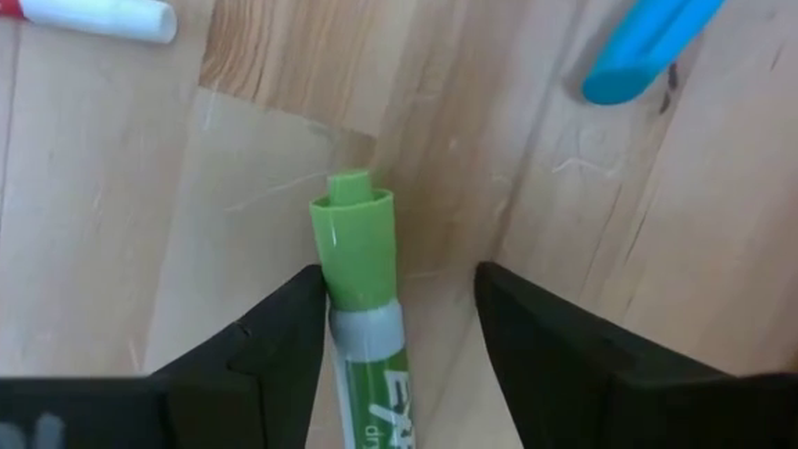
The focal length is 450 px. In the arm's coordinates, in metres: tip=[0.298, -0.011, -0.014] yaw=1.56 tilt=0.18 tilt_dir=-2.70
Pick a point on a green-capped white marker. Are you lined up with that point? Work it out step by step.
Green-capped white marker: pixel (366, 313)
Going straight down, the gripper lands at: (400, 278)
Offset right in the image ≈ -0.007 m
Offset up in the image ≈ -0.003 m
Image right, in the arm's axes = (cos(yaw), sin(yaw)) = (cos(1.56), sin(1.56)) = (0.011, 1.000)
Image up, in the arm's axes = (-sin(yaw), cos(yaw)) = (-1.000, 0.011)
Move = offset right × image right + offset up × image up = -0.007 × (0.011, 1.000) + (-0.003) × (-1.000, 0.011) = (0.003, -0.007) m
Goal = tip + move = (0.298, -0.011) + (0.003, -0.007) = (0.301, -0.018) m
Distance to move = √(0.003² + (-0.007)²) = 0.008 m
Lined up (within 0.02 m)? 0.008 < 0.02, so yes
